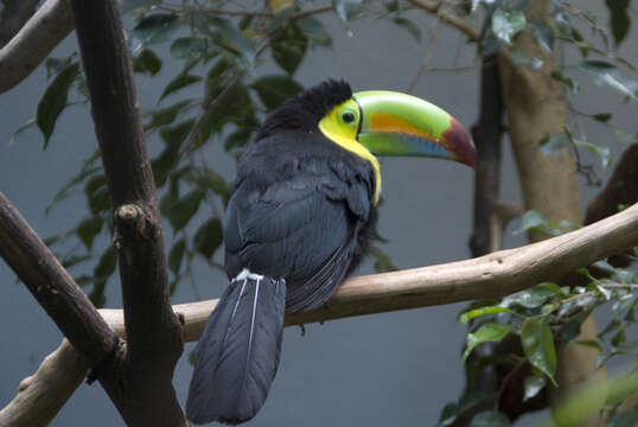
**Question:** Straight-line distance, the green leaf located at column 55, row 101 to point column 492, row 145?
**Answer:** 67.5 centimetres

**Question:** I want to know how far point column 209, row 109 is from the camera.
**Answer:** 127.0 centimetres

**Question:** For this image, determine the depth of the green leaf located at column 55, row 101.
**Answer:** 108.8 centimetres

